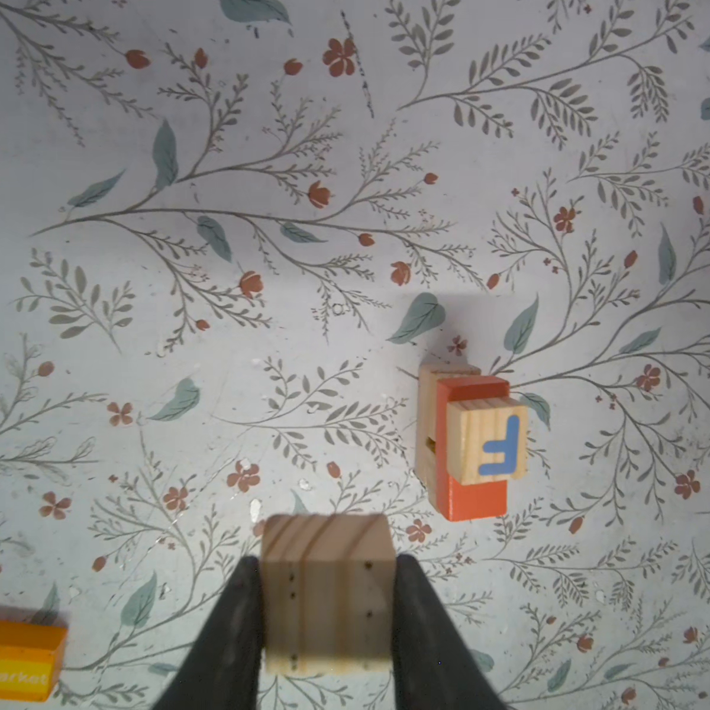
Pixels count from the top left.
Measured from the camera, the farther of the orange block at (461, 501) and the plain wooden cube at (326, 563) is the orange block.
